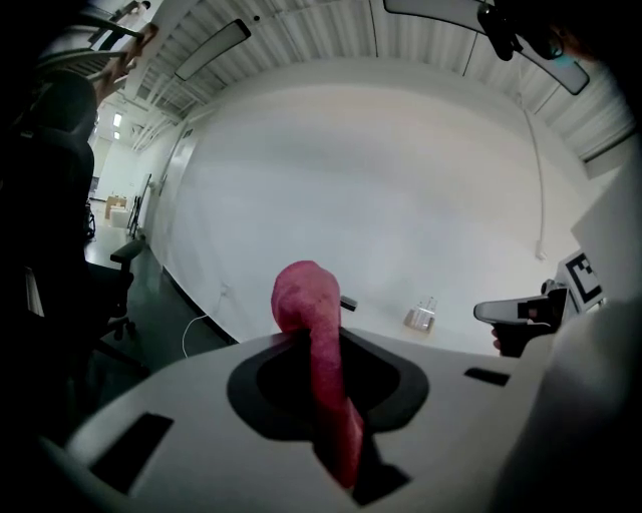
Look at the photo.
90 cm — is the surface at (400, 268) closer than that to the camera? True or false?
True
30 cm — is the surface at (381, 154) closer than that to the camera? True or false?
False
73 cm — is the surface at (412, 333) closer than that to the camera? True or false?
True
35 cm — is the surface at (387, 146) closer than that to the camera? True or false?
False
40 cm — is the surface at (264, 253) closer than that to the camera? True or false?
False
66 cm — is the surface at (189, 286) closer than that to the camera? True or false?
False
